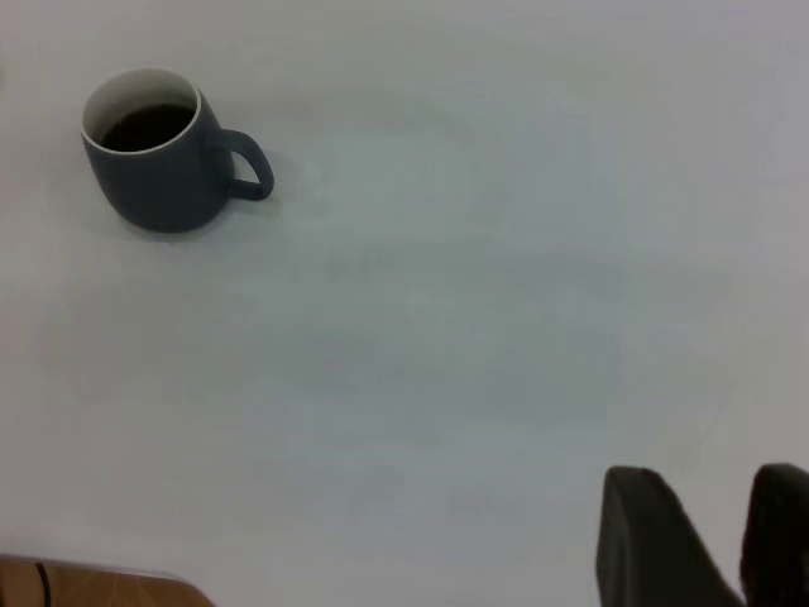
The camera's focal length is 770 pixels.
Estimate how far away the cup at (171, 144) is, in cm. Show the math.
Real size ≈ 11.7 cm
Edges: (138, 70), (206, 224)
Size in the image = √((206 − 138)² + (224 − 70)²) = 168 px
Depth = focal length × real size / size in the image = 770 × 11.7 / 168 = 53.6 cm
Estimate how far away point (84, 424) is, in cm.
51.4
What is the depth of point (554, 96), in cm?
65.3
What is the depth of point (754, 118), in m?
0.638
